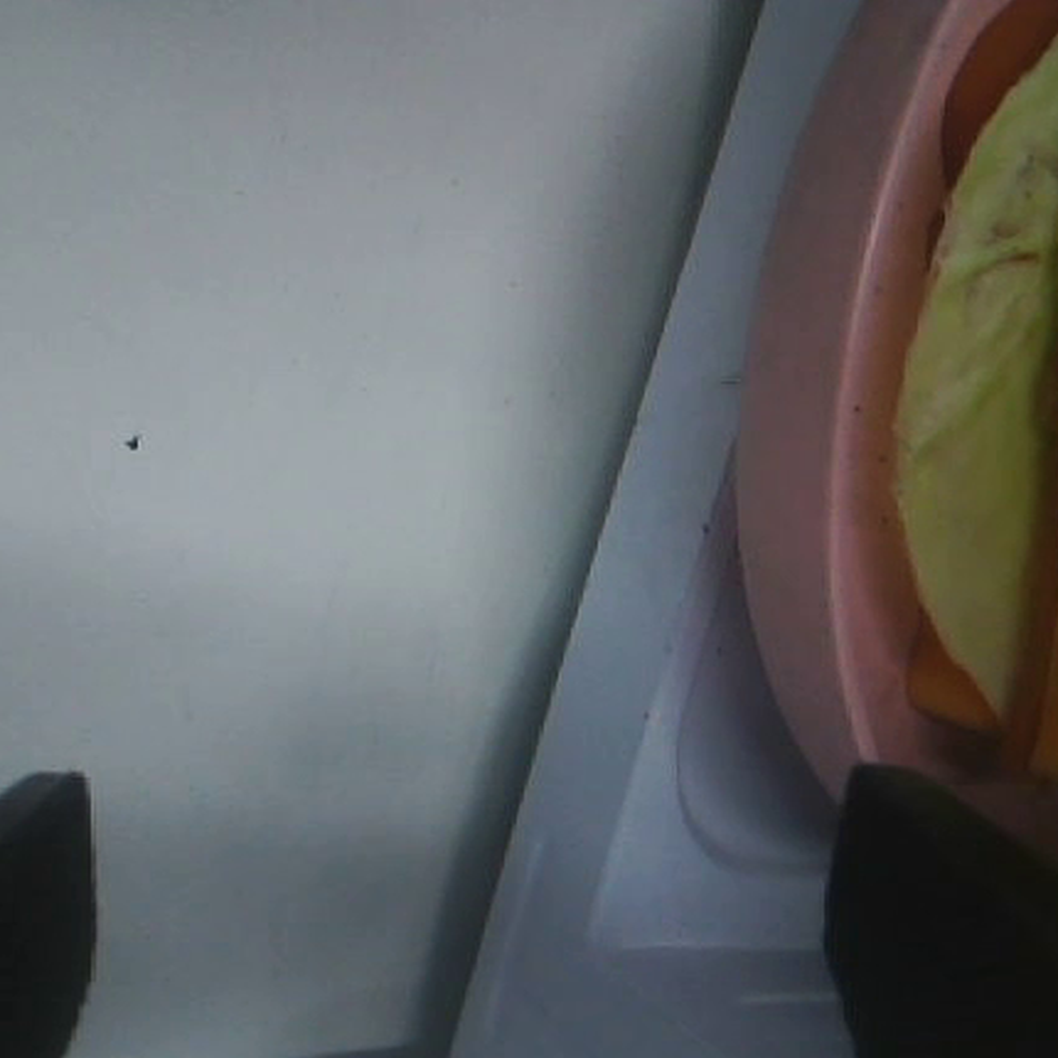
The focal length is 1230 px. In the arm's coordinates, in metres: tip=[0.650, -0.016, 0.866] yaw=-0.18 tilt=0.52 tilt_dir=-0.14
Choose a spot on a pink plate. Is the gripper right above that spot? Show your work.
Pink plate: pixel (835, 606)
Where the gripper would land: (125, 522)
Error right in the image ≈ 0.090 m
Error up in the image ≈ -0.005 m
Image right, in the arm's axes = (cos(yaw), sin(yaw)) = (cos(-0.18), sin(-0.18)) = (0.984, -0.179)
Image up, in the arm's axes = (-sin(yaw), cos(yaw)) = (0.179, 0.984)
Move = error right · image right + error up · image up = 0.090 · (0.984, -0.179) + (-0.005) · (0.179, 0.984) = (0.088, -0.021) m
New position = tip + move = (0.650, -0.016) + (0.088, -0.021) = (0.738, -0.037) m
Length of the move = √(0.088² + (-0.021)²) = 0.090 m
Lined up (within 0.02 m)? 0.090 ≥ 0.02, so no
